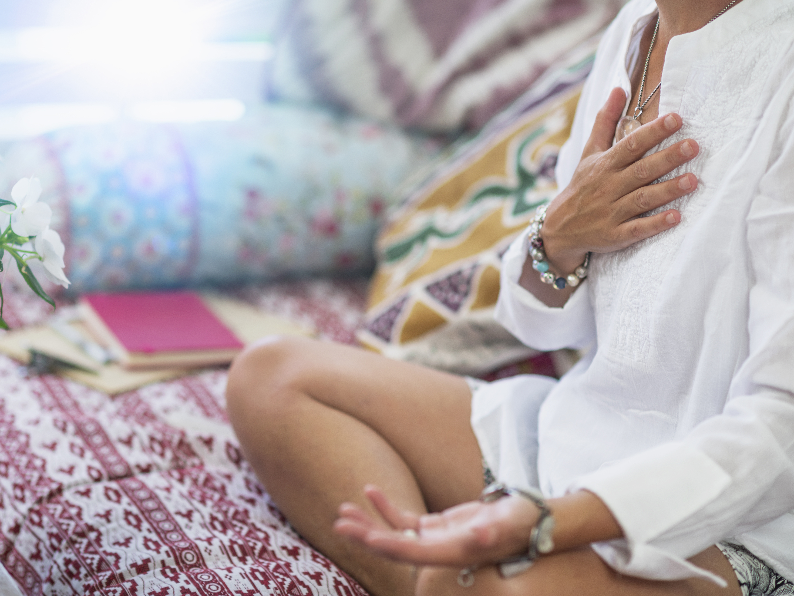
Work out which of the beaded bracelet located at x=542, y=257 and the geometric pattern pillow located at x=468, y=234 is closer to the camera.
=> the beaded bracelet
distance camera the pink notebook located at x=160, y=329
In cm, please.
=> 160.8 cm
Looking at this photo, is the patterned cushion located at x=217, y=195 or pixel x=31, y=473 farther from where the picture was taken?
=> the patterned cushion located at x=217, y=195
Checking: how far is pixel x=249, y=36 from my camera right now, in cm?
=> 226.2 cm
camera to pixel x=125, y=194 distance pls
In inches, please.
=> 66.5 in
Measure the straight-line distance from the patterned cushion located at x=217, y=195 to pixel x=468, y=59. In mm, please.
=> 374 mm
